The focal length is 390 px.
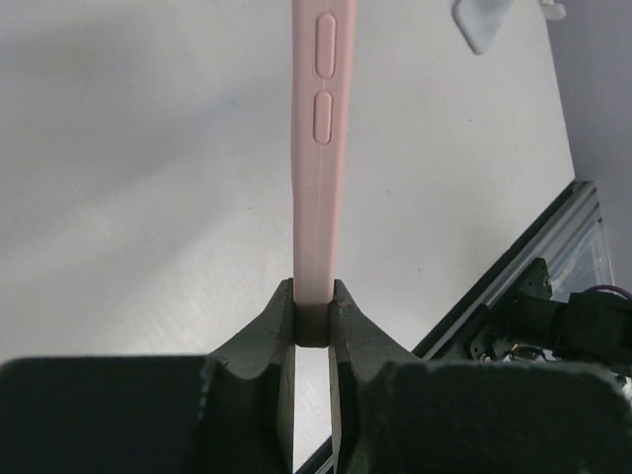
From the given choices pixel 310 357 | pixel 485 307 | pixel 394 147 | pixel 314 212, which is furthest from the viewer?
pixel 485 307

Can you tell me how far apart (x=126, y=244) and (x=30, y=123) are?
8.7 cm

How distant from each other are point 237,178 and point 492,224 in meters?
0.35

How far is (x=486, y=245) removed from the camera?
48.6 centimetres

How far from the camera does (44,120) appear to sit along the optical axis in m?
0.22

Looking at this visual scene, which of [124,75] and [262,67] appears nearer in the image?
[124,75]

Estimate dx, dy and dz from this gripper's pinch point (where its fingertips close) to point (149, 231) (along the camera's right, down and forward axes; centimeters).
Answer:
(-11.2, -2.5, 11.1)

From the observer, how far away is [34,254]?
0.739 ft

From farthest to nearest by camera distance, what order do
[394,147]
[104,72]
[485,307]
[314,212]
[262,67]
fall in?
[485,307] → [394,147] → [262,67] → [104,72] → [314,212]

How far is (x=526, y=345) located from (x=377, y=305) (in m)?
0.25

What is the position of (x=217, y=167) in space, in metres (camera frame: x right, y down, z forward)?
(-0.074, -0.056, 0.284)

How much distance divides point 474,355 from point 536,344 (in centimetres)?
8.2

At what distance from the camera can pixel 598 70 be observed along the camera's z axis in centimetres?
56.1

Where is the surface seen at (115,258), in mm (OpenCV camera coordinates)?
(-132, 10, 250)

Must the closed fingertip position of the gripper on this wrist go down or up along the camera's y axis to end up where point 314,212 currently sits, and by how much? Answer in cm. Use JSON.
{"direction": "up", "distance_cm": 2.5}

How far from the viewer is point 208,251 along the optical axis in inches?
11.23

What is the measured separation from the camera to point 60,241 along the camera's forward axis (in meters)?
0.23

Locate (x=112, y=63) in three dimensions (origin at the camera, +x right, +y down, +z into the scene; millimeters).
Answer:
(-129, -113, 241)

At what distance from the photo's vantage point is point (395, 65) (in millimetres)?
377

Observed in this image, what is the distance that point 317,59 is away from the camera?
0.08 meters

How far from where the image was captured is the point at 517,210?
0.52 metres

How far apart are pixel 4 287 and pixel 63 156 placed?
83mm

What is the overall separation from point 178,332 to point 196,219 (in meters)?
0.08

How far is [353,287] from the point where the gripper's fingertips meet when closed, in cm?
22.1

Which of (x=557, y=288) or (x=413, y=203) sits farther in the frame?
(x=557, y=288)

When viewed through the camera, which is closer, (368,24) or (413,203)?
(368,24)

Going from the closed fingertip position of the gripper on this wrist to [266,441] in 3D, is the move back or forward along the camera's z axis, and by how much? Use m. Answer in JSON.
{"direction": "back", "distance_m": 0.085}
